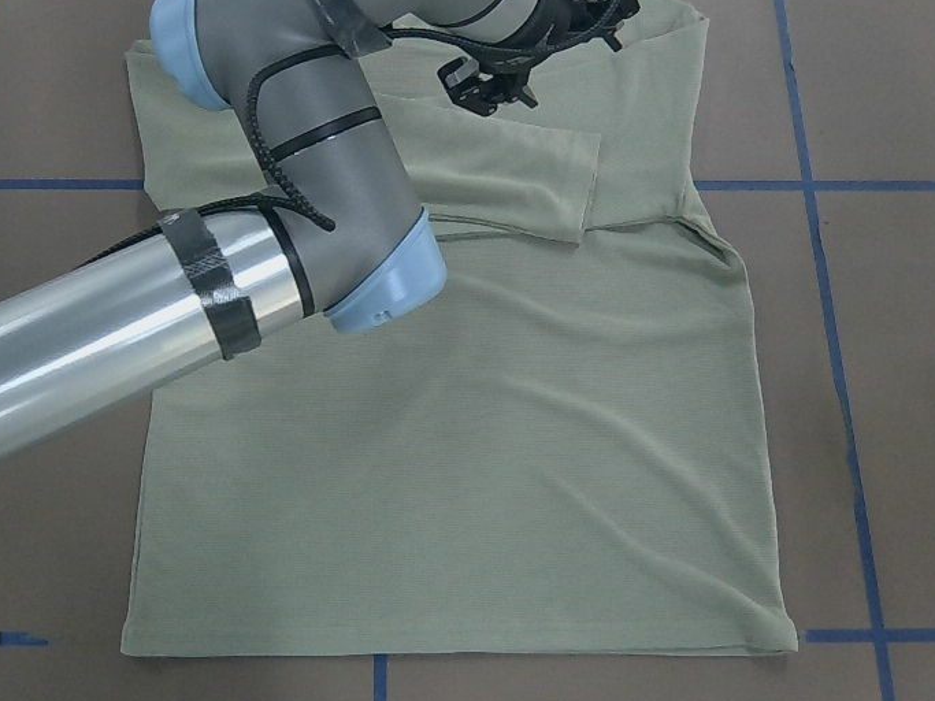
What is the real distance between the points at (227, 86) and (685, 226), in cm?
50.3
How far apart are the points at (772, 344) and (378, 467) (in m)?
0.366
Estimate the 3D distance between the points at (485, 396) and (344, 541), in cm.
17.0
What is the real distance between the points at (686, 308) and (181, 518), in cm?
47.2
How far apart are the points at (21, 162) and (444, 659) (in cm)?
58.8
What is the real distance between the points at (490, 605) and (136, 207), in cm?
47.6
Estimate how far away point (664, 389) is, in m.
0.829
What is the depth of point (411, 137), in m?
0.904
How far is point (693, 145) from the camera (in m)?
0.907
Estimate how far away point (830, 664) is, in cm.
75.6
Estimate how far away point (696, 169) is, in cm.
90.1
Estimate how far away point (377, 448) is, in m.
0.806
